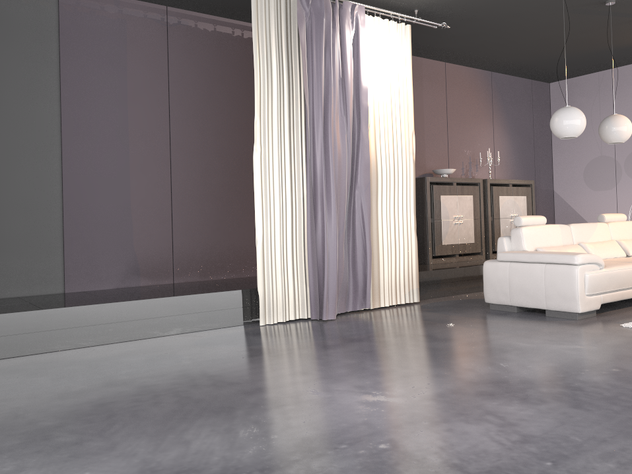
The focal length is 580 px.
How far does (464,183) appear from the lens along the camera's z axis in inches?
306

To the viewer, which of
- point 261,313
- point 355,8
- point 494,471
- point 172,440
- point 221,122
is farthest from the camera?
point 221,122

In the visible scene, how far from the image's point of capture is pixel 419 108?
7.66m

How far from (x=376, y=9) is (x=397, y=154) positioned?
141cm

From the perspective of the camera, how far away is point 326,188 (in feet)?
16.8

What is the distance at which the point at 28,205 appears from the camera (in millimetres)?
4906

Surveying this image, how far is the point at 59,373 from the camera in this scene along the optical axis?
11.4 feet

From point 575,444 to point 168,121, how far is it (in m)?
4.58

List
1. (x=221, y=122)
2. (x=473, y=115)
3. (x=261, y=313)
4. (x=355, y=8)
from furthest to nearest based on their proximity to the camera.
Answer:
(x=473, y=115)
(x=221, y=122)
(x=355, y=8)
(x=261, y=313)

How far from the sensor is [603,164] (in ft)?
28.8

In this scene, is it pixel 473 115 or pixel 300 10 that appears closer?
pixel 300 10

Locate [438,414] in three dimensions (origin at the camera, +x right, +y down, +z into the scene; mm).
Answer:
(527, 764, 2566)

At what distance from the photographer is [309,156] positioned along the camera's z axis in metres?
4.97

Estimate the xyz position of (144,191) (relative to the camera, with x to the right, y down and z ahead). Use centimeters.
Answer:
(-161, -43, 548)

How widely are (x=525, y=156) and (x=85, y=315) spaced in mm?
7089

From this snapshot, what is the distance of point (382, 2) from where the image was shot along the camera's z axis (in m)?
5.68

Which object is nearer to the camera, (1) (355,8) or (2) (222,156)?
(1) (355,8)

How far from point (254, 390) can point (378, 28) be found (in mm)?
3993

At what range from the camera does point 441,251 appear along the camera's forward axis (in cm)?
729

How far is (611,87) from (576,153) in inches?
42.5

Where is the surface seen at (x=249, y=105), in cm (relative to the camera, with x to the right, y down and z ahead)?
(-71, -140, 614)

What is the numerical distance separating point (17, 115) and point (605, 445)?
15.7 feet

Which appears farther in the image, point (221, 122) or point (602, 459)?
point (221, 122)
